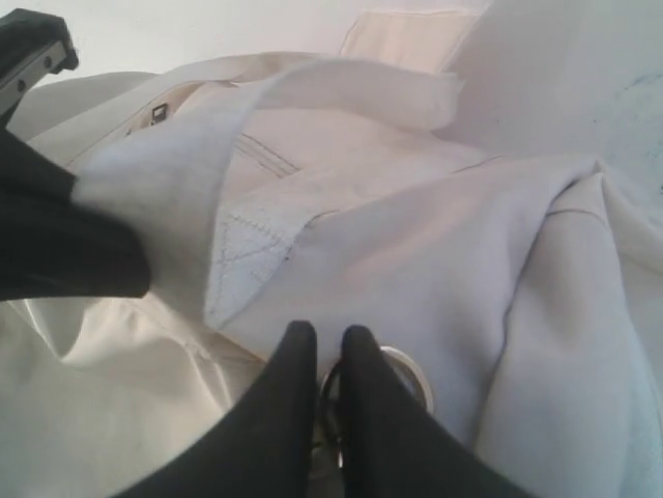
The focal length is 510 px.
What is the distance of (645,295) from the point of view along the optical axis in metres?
0.194

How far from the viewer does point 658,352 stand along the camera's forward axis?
192mm

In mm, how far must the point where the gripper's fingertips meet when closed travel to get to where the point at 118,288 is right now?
57

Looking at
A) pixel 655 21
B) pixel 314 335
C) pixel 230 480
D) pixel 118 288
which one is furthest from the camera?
pixel 655 21

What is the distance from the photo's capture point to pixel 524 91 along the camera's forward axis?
0.833ft

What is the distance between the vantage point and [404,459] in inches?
2.69

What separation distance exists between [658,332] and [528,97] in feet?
0.401

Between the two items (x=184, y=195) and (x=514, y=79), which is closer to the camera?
(x=184, y=195)

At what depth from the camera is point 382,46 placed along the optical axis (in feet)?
0.998

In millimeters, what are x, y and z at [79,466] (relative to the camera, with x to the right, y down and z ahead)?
(-142, 135, 293)

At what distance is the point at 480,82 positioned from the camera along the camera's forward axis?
0.875 ft

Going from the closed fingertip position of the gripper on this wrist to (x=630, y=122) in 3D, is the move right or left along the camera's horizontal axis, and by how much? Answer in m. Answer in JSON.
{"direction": "right", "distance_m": 0.135}

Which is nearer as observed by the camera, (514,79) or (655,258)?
(655,258)

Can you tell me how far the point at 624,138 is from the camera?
0.230 meters

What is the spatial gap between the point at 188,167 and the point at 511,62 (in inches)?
7.72

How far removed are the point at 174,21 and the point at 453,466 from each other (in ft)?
1.562

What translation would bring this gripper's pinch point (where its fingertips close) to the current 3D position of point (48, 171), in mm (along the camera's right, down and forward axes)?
(-66, -45, 1)

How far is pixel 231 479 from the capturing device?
0.201ft

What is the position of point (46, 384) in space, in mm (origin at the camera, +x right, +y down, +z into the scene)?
(-178, 98, 323)

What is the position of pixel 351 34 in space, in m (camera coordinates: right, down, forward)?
(0.014, -0.123, 0.327)

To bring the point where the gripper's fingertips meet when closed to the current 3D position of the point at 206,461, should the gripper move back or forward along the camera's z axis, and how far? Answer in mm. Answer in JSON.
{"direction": "back", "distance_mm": 54}

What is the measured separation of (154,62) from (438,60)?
0.995 ft

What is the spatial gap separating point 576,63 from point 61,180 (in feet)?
0.756

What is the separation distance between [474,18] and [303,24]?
0.448ft

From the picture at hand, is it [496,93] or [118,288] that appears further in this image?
[496,93]

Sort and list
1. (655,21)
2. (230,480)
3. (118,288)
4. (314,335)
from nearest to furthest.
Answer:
(230,480) < (314,335) < (118,288) < (655,21)

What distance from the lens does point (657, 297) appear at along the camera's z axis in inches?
7.60
